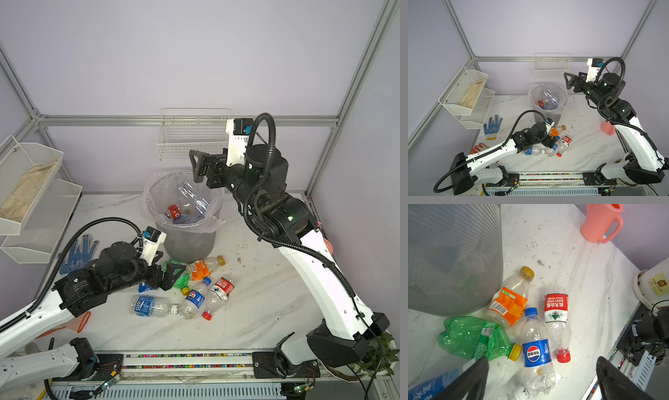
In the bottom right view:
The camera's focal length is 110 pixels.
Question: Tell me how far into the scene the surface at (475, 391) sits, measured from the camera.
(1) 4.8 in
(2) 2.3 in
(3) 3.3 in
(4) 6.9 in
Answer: 3

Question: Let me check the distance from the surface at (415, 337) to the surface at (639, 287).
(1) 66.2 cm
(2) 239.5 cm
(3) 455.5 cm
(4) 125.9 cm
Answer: 1

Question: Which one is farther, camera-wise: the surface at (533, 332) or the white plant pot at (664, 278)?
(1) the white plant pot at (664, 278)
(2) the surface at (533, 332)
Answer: 1

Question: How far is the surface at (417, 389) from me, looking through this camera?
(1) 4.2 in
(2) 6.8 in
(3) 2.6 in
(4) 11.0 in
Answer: 2

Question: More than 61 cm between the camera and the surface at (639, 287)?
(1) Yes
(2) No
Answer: 2

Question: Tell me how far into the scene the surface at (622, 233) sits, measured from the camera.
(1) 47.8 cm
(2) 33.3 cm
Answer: 1

